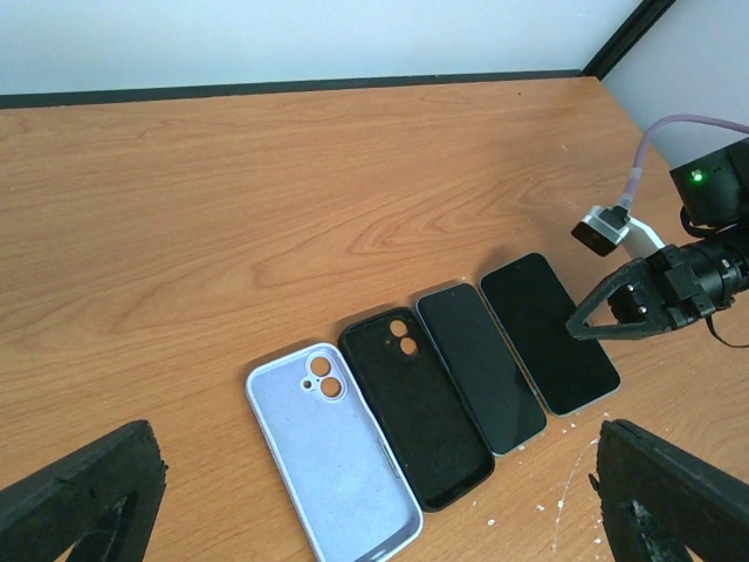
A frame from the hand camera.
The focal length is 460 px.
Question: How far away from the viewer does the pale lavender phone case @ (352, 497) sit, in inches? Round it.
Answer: Approximately 12 inches.

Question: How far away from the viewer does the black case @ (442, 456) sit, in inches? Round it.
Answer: Approximately 14 inches.

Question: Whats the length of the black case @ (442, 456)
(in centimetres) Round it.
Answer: close to 15 centimetres

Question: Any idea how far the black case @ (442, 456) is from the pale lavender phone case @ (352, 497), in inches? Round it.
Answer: Looks like 3 inches.

